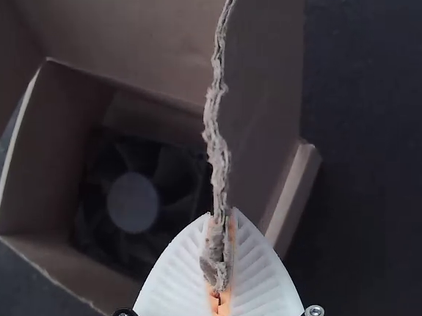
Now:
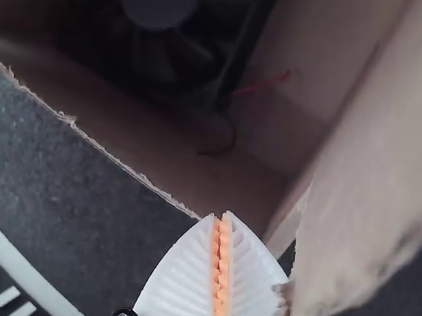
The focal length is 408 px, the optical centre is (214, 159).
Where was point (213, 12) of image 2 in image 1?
[170, 218]
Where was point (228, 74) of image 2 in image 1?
hidden
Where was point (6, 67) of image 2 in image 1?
[41, 266]
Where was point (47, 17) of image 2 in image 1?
[59, 216]
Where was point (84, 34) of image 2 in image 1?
[88, 228]
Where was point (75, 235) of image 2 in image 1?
out of view
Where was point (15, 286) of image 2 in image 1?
out of view
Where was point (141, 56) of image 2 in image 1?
[129, 246]
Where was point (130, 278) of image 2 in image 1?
out of view
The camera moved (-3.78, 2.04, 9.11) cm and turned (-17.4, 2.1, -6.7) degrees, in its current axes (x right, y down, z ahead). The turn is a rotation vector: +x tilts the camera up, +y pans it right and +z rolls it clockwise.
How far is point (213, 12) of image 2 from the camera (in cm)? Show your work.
In image 1: (170, 218)
Lens distortion: too large to triangulate
Estimated depth ≈ 17.1 cm
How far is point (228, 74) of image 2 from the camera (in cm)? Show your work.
In image 1: hidden, so can't triangulate
Estimated depth ≈ 17.6 cm
